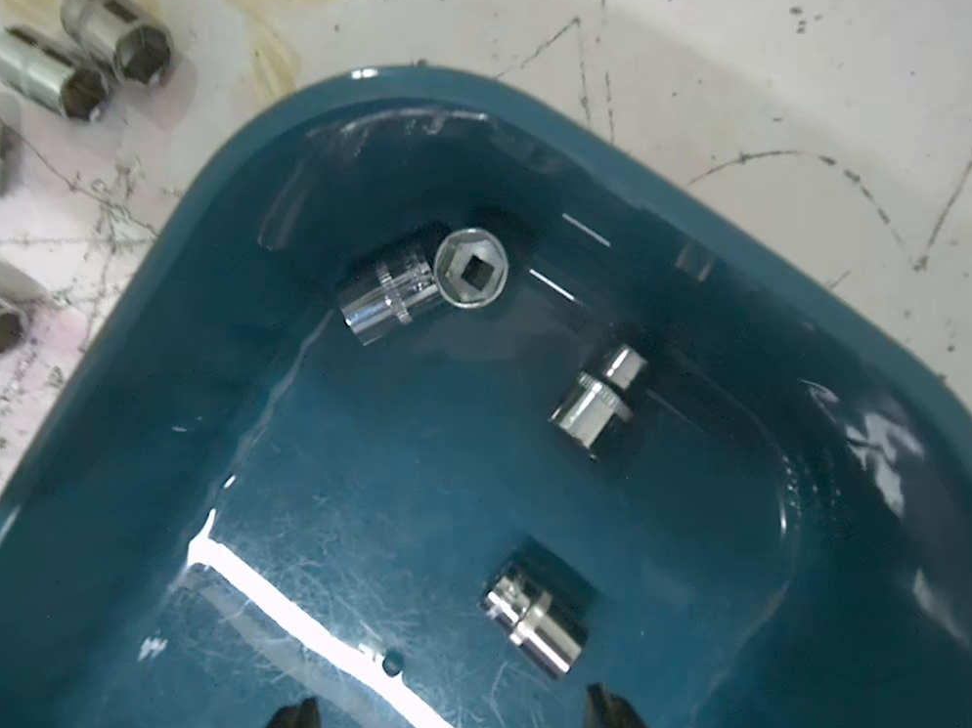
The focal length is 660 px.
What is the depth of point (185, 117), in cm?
19.6
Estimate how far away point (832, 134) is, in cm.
16.8
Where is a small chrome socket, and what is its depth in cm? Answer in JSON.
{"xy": [110, 24], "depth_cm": 17.8}
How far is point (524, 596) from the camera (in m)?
0.17
